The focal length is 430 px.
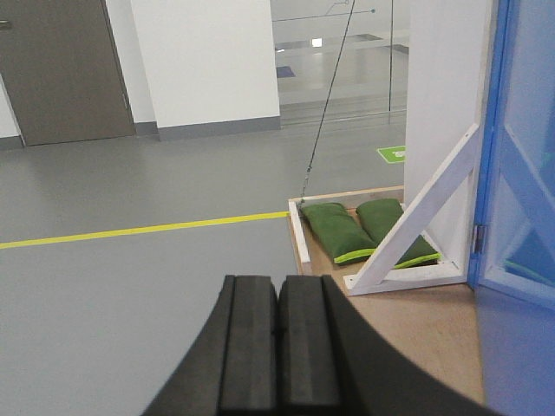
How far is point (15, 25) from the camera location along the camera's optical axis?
128.96 inches

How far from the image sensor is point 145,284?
5.579 ft

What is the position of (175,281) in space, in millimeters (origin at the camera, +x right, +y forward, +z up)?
(-398, 1699, -340)

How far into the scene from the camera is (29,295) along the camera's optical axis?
171.1 centimetres

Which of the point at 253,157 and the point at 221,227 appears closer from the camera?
the point at 221,227

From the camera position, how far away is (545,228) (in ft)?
2.495

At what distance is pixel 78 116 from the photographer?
11.726 ft

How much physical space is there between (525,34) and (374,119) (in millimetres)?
2422

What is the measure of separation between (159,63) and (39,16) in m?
0.991

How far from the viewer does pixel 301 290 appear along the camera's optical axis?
110mm

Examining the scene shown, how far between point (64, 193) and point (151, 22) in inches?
54.50

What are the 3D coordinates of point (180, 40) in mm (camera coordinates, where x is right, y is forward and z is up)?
(-703, 3170, 1139)

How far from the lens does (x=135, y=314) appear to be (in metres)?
1.543

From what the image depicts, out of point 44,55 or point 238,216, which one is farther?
point 44,55

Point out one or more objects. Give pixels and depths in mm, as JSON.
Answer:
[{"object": "glossy blue door", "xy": [524, 172], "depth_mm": 997}, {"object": "grey door", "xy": [62, 70], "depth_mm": 3428}]

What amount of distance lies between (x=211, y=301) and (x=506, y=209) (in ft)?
3.311

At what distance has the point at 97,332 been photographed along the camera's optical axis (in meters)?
1.478

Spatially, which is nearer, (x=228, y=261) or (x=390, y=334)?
(x=390, y=334)
